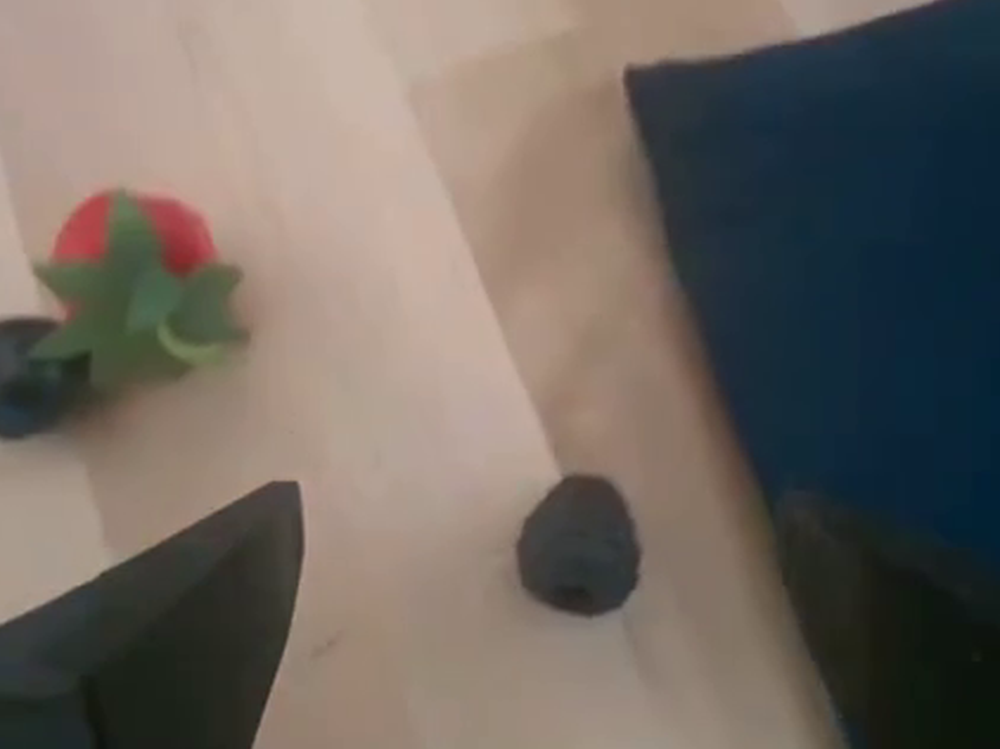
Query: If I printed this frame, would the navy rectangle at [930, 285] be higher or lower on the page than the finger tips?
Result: Higher.
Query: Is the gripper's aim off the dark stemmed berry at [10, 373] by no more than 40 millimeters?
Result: No.
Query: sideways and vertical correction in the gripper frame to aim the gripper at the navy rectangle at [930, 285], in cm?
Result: Right: 7.9 centimeters; up: 2.5 centimeters.
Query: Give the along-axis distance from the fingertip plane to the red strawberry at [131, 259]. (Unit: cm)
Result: Around 4.2 centimeters.
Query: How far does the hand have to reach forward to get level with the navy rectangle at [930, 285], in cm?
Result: Around 5.3 centimeters.
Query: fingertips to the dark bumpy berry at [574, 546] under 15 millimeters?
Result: No.
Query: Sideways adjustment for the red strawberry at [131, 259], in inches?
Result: Left: 2.8 inches.
